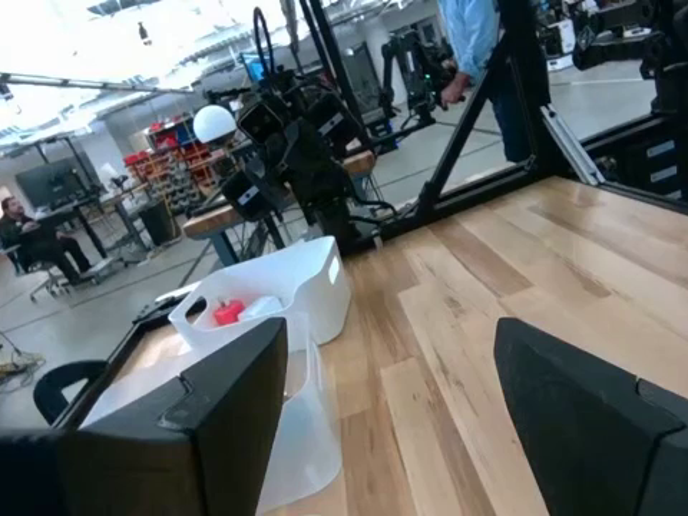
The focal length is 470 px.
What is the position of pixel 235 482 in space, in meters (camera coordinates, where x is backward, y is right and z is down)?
(-0.072, -0.017, 0.035)

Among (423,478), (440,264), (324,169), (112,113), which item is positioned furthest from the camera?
(112,113)

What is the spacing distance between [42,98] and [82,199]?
3.161 ft

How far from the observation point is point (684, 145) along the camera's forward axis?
78.0 centimetres

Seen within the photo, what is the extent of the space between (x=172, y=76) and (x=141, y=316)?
423.6cm

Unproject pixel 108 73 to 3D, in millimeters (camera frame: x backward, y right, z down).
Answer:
(-4354, -2181, -1705)

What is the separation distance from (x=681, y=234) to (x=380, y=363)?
1.120ft

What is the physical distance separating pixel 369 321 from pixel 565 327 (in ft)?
0.714

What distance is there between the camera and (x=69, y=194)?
14.755ft

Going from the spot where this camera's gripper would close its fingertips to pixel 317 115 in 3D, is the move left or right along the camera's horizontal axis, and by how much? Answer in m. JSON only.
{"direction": "left", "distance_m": 0.049}

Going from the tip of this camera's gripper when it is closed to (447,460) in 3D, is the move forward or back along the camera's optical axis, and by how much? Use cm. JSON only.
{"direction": "forward", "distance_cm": 20.7}

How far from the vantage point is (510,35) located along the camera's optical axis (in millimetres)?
711

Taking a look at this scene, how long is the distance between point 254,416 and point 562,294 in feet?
1.443

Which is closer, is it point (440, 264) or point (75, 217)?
point (440, 264)

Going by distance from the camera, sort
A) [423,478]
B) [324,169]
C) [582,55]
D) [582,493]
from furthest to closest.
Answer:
[582,55] > [324,169] > [423,478] > [582,493]

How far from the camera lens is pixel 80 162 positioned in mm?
4461

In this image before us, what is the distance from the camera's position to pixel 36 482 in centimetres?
3.5

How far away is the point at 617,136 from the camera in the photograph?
78.3cm

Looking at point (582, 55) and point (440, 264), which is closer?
point (440, 264)

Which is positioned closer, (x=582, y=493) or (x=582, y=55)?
(x=582, y=493)

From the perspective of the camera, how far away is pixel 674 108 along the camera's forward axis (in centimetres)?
77.0

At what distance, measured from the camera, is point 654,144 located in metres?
0.780

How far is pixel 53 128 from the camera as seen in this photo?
4.360 metres

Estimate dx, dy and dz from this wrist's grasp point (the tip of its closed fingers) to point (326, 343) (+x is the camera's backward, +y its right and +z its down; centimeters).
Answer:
(-42.0, -3.4, 7.7)

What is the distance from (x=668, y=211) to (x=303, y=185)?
48.1 centimetres

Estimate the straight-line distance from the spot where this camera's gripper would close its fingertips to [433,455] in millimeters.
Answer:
251

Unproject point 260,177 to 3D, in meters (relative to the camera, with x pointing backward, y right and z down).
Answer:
(-0.679, -0.121, -0.117)
